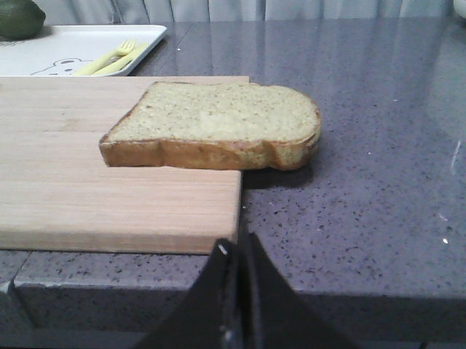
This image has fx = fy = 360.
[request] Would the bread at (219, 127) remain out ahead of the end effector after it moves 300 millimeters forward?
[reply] No
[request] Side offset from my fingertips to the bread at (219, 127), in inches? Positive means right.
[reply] -0.5
